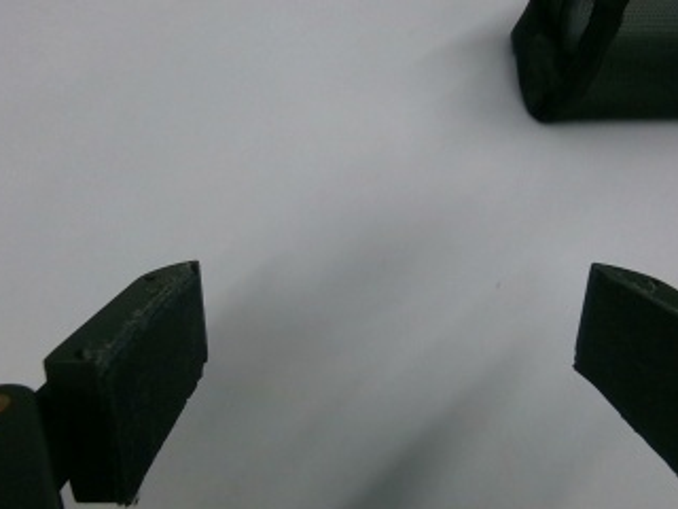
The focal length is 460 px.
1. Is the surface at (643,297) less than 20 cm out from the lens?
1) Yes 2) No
1
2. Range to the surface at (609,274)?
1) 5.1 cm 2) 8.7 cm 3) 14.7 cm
2
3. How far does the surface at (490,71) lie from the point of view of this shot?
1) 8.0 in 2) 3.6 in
1
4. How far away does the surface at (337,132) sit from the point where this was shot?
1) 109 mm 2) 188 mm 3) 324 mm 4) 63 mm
2
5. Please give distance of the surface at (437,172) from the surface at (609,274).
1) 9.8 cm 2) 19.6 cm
1
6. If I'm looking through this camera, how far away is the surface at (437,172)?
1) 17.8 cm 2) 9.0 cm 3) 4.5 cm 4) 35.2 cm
1
